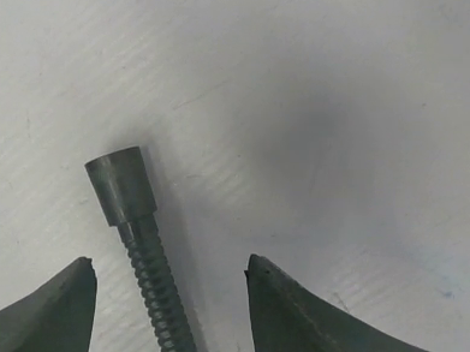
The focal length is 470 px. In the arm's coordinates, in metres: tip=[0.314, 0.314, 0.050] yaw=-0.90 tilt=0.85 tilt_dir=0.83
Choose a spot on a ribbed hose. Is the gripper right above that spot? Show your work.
Ribbed hose: at (141, 237)
Going straight down, the gripper lands at: (190, 253)
Offset right in the image ≈ -0.017 m
Offset up in the image ≈ 0.008 m
Image right, in the arm's axes = (cos(yaw), sin(yaw)) = (cos(-0.90), sin(-0.90)) = (0.622, -0.783)
Image up, in the arm's axes = (-sin(yaw), cos(yaw)) = (0.783, 0.622)
Move = offset right × image right + offset up × image up = -0.017 × (0.622, -0.783) + 0.008 × (0.783, 0.622) = (-0.004, 0.018) m
New position = tip + move = (0.314, 0.314) + (-0.004, 0.018) = (0.310, 0.332) m
Distance to move = √((-0.004)² + 0.018²) = 0.018 m
Lined up (within 0.02 m)? 0.018 < 0.02, so yes
